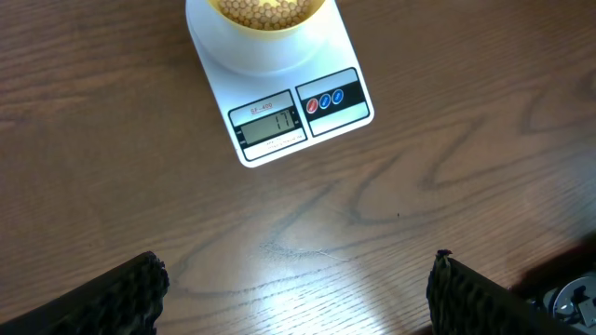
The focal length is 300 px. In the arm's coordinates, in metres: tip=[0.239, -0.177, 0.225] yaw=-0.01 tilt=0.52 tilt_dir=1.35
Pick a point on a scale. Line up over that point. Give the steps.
Scale: at (284, 73)
Spot straight below the gripper: (273, 210)
Gap right in the picture ≈ 0.008 m
Gap up in the picture ≈ 0.139 m
Picture right, in the arm's axes = (cos(yaw), sin(yaw)) = (cos(-0.01), sin(-0.01)) = (1.000, -0.010)
Picture up, in the arm's axes = (-sin(yaw), cos(yaw)) = (0.010, 1.000)
Move = gap right × picture right + gap up × picture up = 0.008 × (1.000, -0.010) + 0.139 × (0.010, 1.000) = (0.009, 0.139) m
Goal = tip + move = (0.239, -0.177) + (0.009, 0.139) = (0.248, -0.038) m
Length of the move = √(0.009² + 0.139²) = 0.139 m
Lined up before the move (within 0.02 m)? 0.139 ≥ 0.02, so no
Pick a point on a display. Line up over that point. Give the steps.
Display: at (270, 126)
Spot straight below the gripper: (273, 210)
Gap right in the picture ≈ -0.005 m
Gap up in the picture ≈ 0.087 m
Picture right, in the arm's axes = (cos(yaw), sin(yaw)) = (cos(-0.01), sin(-0.01)) = (1.000, -0.010)
Picture up, in the arm's axes = (-sin(yaw), cos(yaw)) = (0.010, 1.000)
Move = gap right × picture right + gap up × picture up = -0.005 × (1.000, -0.010) + 0.087 × (0.010, 1.000) = (-0.004, 0.087) m
Goal = tip + move = (0.239, -0.177) + (-0.004, 0.087) = (0.235, -0.090) m
Length of the move = √((-0.004)² + 0.087²) = 0.087 m
Lined up before the move (within 0.02 m)? 0.087 ≥ 0.02, so no
